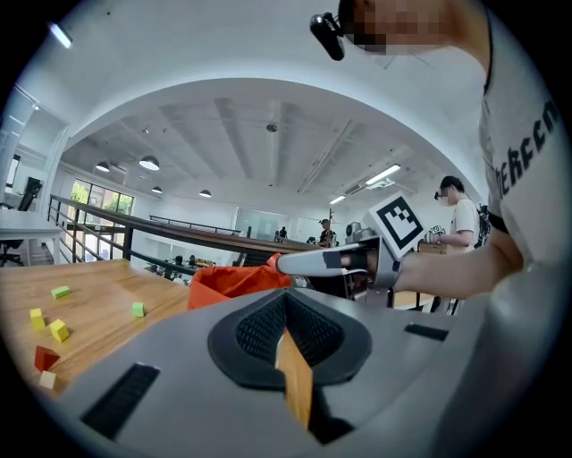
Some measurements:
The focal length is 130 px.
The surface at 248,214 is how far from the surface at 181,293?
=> 4.93 m
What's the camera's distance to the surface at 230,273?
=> 0.29 m
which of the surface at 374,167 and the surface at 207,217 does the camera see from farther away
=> the surface at 207,217
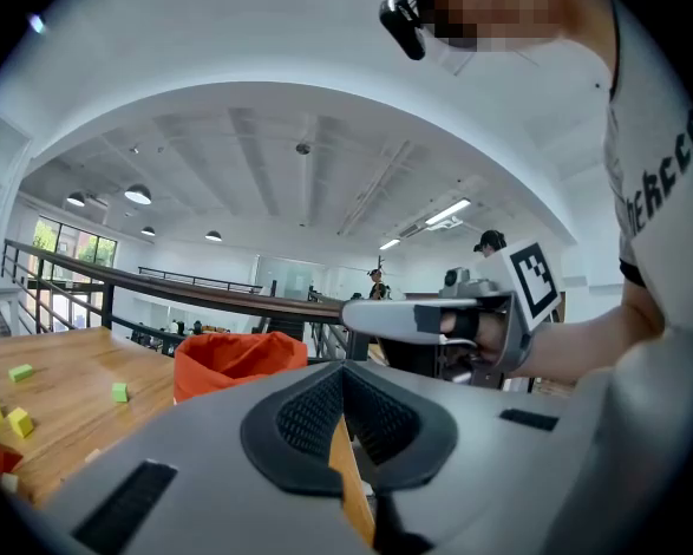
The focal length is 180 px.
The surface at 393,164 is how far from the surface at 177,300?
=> 3.34 m
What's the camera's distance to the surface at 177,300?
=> 0.52 m
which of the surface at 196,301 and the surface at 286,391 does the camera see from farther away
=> the surface at 196,301
